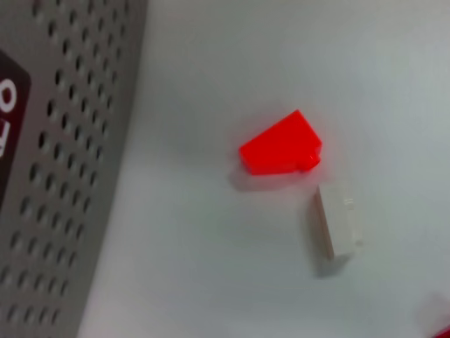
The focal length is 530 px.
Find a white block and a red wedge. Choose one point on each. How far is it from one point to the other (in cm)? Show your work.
White block: at (338, 221), depth ~ 22.1 cm
Red wedge: at (281, 144), depth ~ 22.8 cm
Difference across the image ~ 4.0 cm
Depth difference = 22.8 - 22.1 = 0.7 cm
Total distance = sqrt(difference across the image**2 + depth difference**2) = sqrt(4.0**2 + 0.7**2) = 4.1 cm
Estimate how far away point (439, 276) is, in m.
0.229
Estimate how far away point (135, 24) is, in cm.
22.7
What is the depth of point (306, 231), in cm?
23.4
